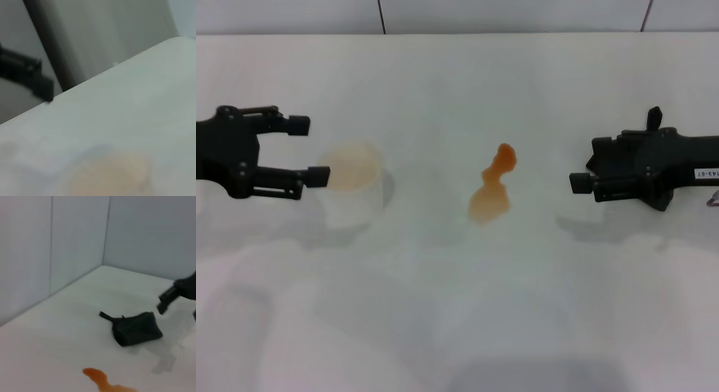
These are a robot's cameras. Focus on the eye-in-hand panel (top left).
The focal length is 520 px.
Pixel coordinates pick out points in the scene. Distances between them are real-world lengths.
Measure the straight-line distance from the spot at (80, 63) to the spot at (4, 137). approximately 38.8 in
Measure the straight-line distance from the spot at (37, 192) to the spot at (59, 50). approximately 51.7 in
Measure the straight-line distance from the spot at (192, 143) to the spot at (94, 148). approximately 5.3 in
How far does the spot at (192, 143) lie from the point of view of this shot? approximately 23.0 in
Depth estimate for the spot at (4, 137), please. approximately 30.7 in
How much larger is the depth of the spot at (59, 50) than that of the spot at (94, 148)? approximately 48.5 in
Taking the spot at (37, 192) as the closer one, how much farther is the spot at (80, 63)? approximately 44.8 in
